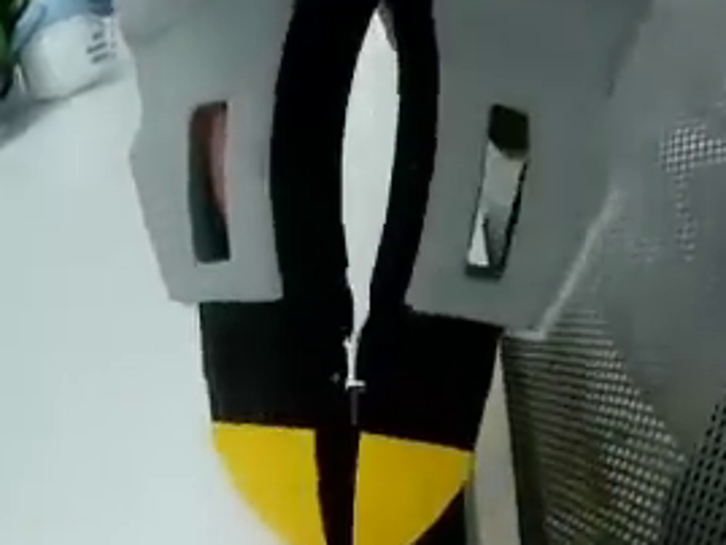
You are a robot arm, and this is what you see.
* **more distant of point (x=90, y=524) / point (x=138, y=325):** Point (x=138, y=325)
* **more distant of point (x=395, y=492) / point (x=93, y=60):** Point (x=93, y=60)
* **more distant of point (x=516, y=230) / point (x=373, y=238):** Point (x=373, y=238)
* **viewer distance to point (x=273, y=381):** 0.10 m
